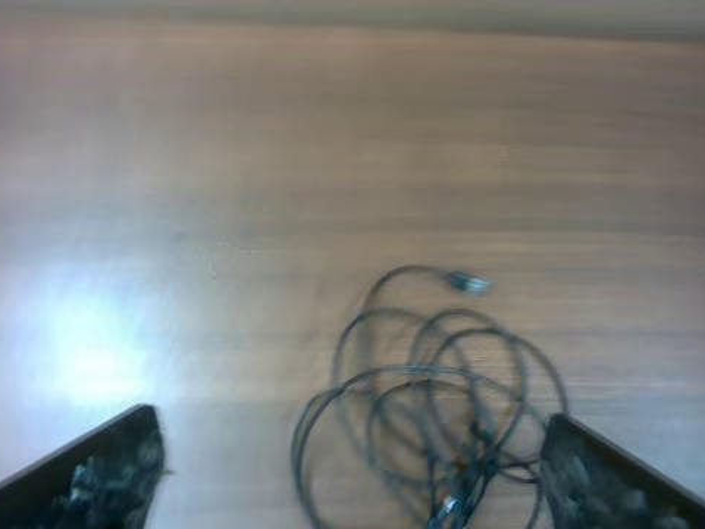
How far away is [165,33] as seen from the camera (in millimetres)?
499

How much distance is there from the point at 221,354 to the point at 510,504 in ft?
0.887

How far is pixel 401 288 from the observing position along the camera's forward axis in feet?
1.421

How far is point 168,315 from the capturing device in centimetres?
41.5

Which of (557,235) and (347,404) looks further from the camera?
(557,235)

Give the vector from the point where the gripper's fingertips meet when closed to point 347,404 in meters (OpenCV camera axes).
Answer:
(-0.004, 0.084, 0.307)

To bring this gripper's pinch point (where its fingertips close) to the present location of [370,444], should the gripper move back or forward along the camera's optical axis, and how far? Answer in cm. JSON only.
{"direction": "forward", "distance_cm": 29.8}

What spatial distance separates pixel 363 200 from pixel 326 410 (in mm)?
195

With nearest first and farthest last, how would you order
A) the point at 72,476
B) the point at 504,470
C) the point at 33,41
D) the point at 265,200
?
the point at 72,476 → the point at 504,470 → the point at 265,200 → the point at 33,41

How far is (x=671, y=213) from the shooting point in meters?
0.470

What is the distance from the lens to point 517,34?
0.523 meters

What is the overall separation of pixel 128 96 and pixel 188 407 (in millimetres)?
311

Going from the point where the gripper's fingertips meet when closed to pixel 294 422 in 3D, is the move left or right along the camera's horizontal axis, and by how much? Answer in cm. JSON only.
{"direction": "left", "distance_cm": 4.8}

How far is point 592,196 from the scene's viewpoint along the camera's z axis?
47.0cm

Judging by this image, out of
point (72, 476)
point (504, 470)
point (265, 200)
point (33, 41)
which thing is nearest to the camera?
point (72, 476)

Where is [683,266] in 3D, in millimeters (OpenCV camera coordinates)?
(321, 2, 454)

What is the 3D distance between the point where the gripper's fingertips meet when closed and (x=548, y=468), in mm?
38

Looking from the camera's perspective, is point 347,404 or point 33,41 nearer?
point 347,404

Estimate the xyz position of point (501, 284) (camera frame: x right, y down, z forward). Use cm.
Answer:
(13.8, 1.8, 43.9)

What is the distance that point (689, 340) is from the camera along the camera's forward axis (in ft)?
1.420

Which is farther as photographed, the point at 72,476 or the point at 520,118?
the point at 520,118

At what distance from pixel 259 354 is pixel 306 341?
41mm

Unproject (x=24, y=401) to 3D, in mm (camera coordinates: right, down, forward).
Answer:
(-268, 112, 389)

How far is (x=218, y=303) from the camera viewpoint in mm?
421

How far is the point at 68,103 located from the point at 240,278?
0.252 m

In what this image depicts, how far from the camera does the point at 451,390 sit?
0.409 m

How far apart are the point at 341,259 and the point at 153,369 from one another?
0.187m
